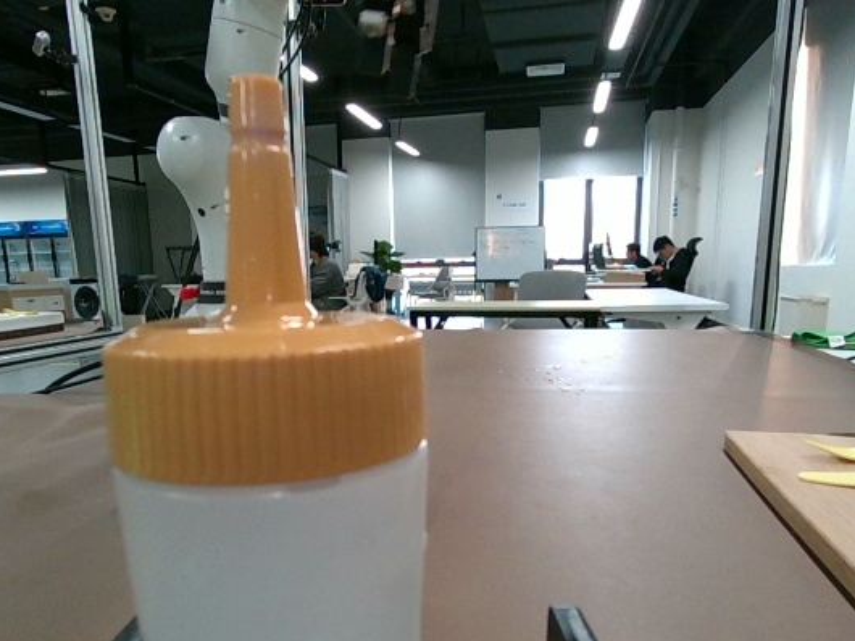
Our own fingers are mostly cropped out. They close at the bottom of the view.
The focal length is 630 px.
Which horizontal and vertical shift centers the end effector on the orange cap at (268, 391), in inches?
left by 0.3, up by 2.7
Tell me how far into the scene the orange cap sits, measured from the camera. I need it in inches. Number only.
3.2
